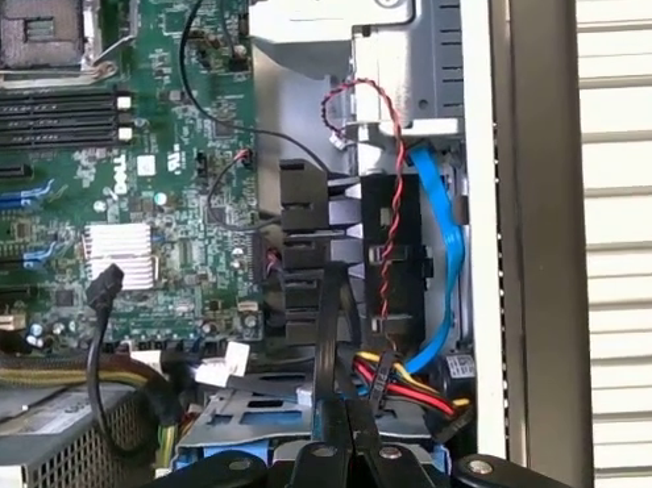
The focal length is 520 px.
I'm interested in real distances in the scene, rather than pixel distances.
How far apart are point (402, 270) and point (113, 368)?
0.164 m

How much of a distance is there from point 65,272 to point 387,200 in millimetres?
230

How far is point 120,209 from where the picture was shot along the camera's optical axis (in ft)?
1.159

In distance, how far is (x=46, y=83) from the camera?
1.158 feet

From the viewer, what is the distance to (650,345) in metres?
0.384

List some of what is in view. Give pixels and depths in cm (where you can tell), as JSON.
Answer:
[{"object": "green motherboard", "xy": [169, 150], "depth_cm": 35.6}, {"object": "blue cable", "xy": [452, 255]}, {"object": "case wall", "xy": [519, 215], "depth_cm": 20.3}]

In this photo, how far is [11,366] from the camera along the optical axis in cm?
26.4

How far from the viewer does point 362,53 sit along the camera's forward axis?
0.915 feet

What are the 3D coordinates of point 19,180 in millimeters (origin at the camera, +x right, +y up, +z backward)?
(-212, 44, -350)

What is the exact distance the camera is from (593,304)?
0.385m

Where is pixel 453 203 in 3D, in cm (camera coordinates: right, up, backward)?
(5.1, 1.6, -21.2)

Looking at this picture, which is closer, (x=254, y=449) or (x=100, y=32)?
(x=254, y=449)

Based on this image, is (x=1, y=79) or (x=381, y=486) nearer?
(x=381, y=486)

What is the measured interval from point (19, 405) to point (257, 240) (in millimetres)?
173

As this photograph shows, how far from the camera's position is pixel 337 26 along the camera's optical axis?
0.277 m

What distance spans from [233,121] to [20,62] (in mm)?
153

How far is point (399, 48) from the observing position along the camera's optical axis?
27.8 centimetres

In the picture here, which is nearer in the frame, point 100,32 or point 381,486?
point 381,486
